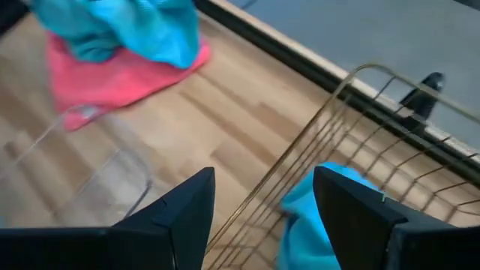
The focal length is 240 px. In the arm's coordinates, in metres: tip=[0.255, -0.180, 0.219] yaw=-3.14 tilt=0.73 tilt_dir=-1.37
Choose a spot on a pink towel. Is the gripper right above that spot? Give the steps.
Pink towel: pixel (106, 85)
Going straight down, the gripper lands at: (282, 206)
Gap right in the picture ≈ -0.270 m
Gap up in the picture ≈ 0.185 m
Picture right, in the arm's axes = (cos(yaw), sin(yaw)) = (cos(-3.14), sin(-3.14)) = (-1.000, -0.002)
Picture up, in the arm's axes = (-sin(yaw), cos(yaw)) = (0.002, -1.000)
Move = gap right × picture right + gap up × picture up = -0.270 × (-1.000, -0.002) + 0.185 × (0.002, -1.000) = (0.270, -0.184) m
Goal = tip + move = (0.255, -0.180) + (0.270, -0.184) = (0.525, -0.364) m
Length of the move = √(0.270² + (-0.184)²) = 0.327 m
Lined up (within 0.02 m)? 0.327 ≥ 0.02, so no
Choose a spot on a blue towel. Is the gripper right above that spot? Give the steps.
Blue towel: pixel (147, 25)
Going straight down, the gripper lands at: (282, 206)
Gap right in the picture ≈ -0.184 m
Gap up in the picture ≈ 0.254 m
Picture right, in the arm's axes = (cos(yaw), sin(yaw)) = (cos(-3.14), sin(-3.14)) = (-1.000, -0.002)
Picture up, in the arm's axes = (-sin(yaw), cos(yaw)) = (0.002, -1.000)
Move = gap right × picture right + gap up × picture up = -0.184 × (-1.000, -0.002) + 0.254 × (0.002, -1.000) = (0.185, -0.254) m
Goal = tip + move = (0.255, -0.180) + (0.185, -0.254) = (0.440, -0.434) m
Length of the move = √(0.185² + (-0.254)²) = 0.314 m
Lined up (within 0.02 m)? 0.314 ≥ 0.02, so no
